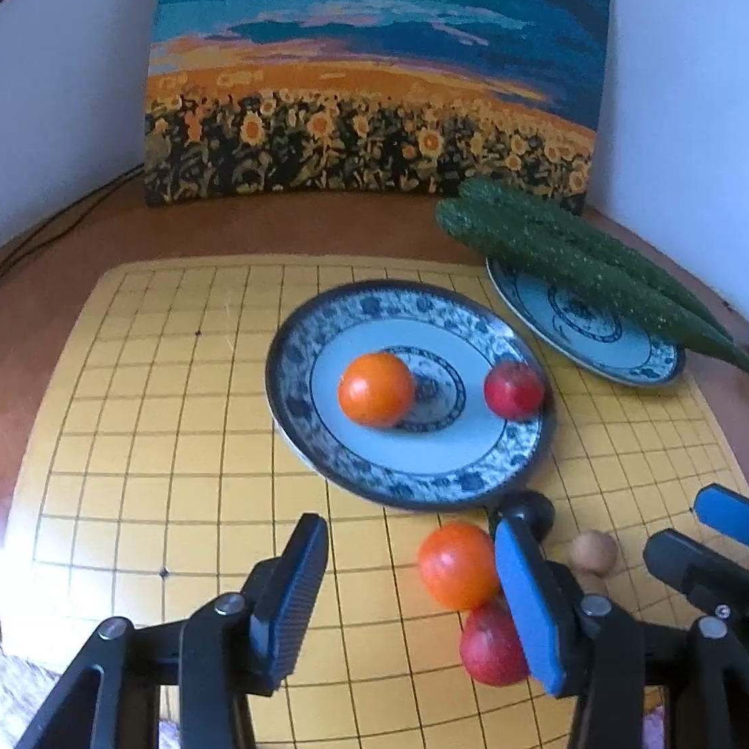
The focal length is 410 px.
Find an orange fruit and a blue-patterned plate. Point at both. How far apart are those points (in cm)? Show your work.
Orange fruit: at (376, 392), depth ~ 17.2 cm
Blue-patterned plate: at (450, 456), depth ~ 19.1 cm
Gap in the image plane ~ 4.4 cm
Depth gap = 19.1 - 17.2 = 1.9 cm
Total distance = sqrt(gap in the image plane**2 + depth gap**2) = sqrt(4.4**2 + 1.9**2) = 4.8 cm
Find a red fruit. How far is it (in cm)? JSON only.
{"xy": [491, 653], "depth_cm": 12.0}
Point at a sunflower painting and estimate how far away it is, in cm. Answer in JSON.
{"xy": [420, 76], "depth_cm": 29.3}
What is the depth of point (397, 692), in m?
0.129
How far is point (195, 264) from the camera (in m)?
0.243
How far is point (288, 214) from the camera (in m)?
0.306
